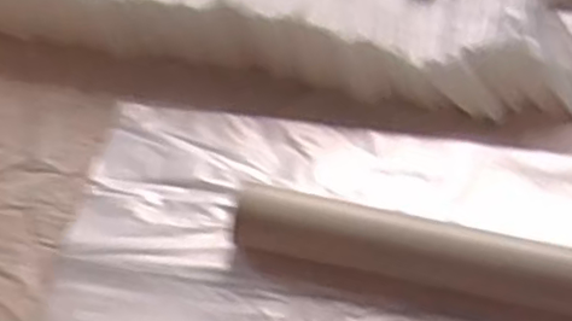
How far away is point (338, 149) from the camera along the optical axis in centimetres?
52.5

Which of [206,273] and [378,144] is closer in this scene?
[206,273]

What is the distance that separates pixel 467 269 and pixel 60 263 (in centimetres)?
24.2

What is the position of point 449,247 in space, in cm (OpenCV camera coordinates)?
(9.6, 5.2, 45.1)

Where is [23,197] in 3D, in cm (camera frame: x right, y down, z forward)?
(-16.9, 2.4, 49.1)

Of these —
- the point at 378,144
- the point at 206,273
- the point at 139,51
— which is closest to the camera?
the point at 206,273

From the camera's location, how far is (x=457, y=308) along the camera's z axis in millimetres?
444

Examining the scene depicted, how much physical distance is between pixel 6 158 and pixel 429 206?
283mm

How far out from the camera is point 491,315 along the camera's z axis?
44.3cm

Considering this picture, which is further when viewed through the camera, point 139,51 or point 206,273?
point 139,51

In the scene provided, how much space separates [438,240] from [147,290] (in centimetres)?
17.3

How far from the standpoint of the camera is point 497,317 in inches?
17.46

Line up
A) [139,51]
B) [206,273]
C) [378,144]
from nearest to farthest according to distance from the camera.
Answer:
[206,273] → [378,144] → [139,51]

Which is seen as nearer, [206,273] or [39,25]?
[206,273]

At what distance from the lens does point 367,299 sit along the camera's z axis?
44.5cm

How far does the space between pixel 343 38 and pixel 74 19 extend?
0.202 m

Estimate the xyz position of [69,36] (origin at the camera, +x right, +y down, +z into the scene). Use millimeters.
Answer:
(-165, -94, 579)

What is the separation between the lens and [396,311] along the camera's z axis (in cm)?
44.1

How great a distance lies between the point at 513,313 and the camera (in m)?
0.445

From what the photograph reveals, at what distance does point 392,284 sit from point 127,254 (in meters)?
0.160

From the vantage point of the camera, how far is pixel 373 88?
0.562m

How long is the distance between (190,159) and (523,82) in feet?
0.789

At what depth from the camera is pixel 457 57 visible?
533mm
